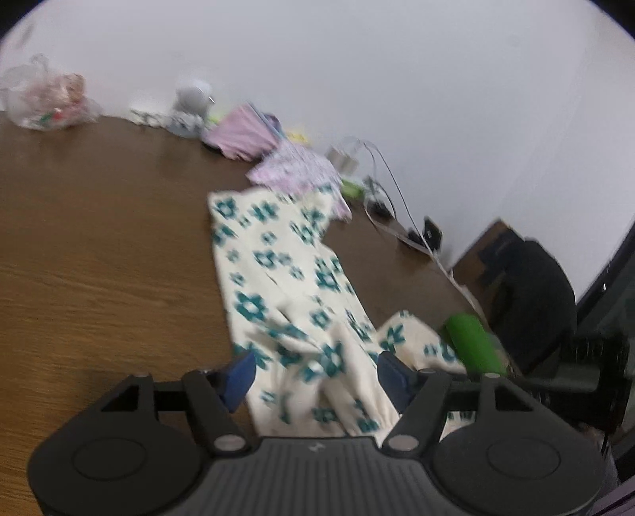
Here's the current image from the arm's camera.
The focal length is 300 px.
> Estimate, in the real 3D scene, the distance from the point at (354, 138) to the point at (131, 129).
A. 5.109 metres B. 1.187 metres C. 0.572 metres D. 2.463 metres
C
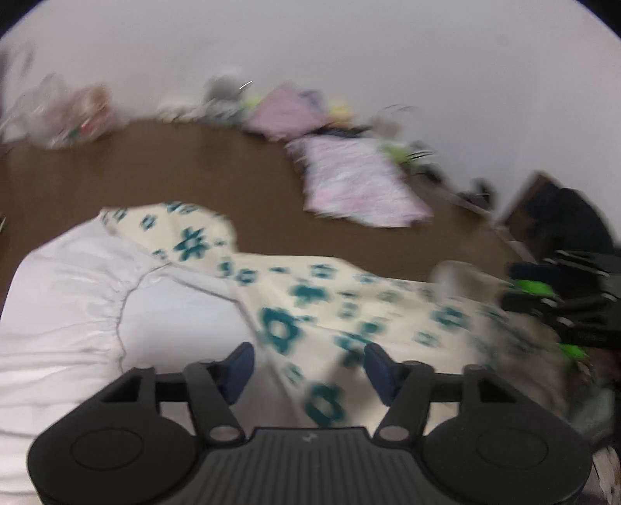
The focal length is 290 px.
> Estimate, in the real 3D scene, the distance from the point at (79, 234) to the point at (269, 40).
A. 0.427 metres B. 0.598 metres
B
